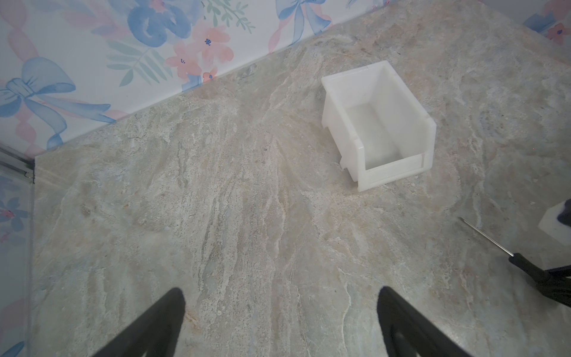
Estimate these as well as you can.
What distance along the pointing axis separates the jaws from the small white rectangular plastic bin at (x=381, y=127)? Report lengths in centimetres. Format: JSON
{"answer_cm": 31.4}
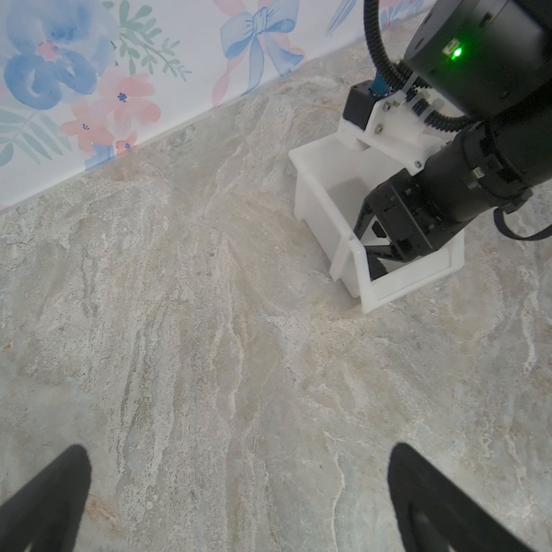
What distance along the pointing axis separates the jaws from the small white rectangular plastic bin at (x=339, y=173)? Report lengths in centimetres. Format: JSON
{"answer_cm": 33.7}
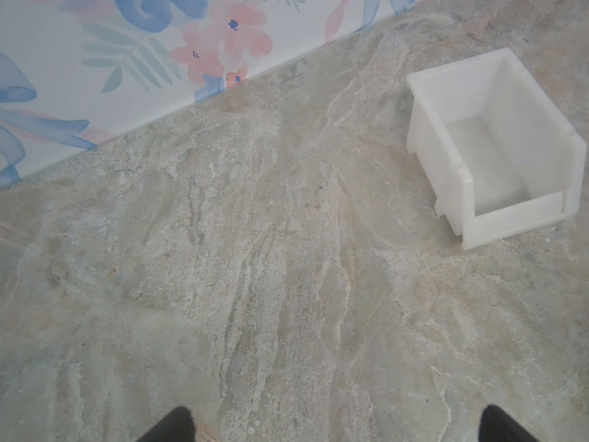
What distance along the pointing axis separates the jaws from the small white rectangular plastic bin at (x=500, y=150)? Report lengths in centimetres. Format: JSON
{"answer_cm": 31.1}
